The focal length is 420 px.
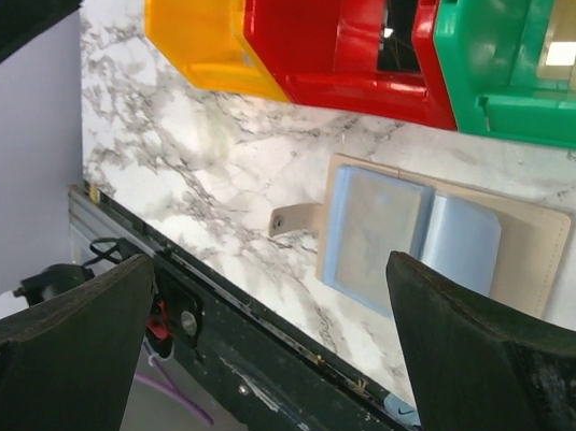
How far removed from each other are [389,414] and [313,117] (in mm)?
242

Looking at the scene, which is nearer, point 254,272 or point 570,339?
point 570,339

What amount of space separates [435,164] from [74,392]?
231 millimetres

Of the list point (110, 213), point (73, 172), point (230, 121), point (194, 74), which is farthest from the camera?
point (73, 172)

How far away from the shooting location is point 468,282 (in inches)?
10.14

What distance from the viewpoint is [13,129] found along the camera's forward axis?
2.043ft

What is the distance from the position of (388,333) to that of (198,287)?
0.244 m

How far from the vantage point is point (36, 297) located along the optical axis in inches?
17.11

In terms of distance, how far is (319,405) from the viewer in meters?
0.375

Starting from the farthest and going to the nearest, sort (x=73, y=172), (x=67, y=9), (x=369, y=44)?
(x=73, y=172)
(x=369, y=44)
(x=67, y=9)

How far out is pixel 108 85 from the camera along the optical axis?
0.555 metres

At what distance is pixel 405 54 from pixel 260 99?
14.1 centimetres

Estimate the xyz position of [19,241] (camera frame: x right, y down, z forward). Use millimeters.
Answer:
(-442, 43, 690)

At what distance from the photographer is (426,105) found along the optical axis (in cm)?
21.3

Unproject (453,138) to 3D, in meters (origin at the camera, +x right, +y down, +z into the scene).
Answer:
(0.100, -0.047, 0.252)

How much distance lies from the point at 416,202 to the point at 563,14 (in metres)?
0.123

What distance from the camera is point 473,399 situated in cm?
8.3

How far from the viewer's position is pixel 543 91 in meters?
0.197

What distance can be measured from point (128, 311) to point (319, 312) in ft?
0.812

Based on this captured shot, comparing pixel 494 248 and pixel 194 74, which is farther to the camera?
pixel 194 74

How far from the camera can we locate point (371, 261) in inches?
11.71

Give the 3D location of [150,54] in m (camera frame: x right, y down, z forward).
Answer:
(-0.156, -0.182, 0.470)

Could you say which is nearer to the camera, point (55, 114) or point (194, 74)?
point (194, 74)
